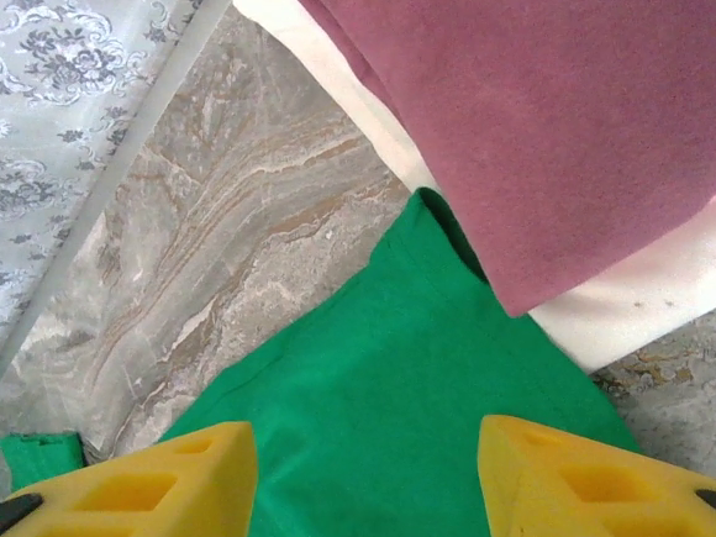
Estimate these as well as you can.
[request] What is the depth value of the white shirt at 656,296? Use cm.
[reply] 13 centimetres
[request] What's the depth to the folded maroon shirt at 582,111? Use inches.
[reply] 4 inches
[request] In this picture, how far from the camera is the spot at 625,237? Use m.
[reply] 0.11 metres
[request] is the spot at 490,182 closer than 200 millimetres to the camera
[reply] Yes
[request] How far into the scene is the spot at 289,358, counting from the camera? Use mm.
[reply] 220 millimetres
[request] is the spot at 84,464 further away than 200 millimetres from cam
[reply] Yes
